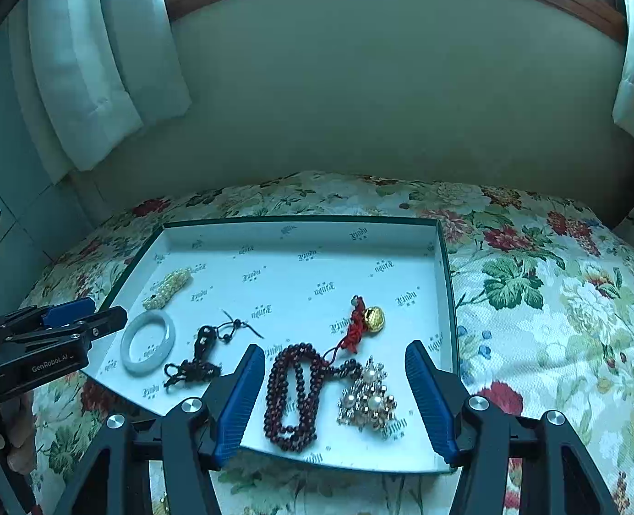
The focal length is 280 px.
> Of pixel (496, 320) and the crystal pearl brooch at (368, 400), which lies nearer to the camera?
The crystal pearl brooch at (368, 400)
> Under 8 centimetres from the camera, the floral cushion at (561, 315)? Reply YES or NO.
NO
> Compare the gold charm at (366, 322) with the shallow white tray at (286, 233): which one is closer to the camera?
The gold charm
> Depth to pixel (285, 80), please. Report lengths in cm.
Approximately 38.8 centimetres
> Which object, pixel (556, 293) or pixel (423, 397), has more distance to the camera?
Pixel (556, 293)
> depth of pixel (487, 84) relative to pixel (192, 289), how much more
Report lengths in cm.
Approximately 4.4 centimetres
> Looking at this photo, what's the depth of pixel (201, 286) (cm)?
Approximately 27.8 centimetres
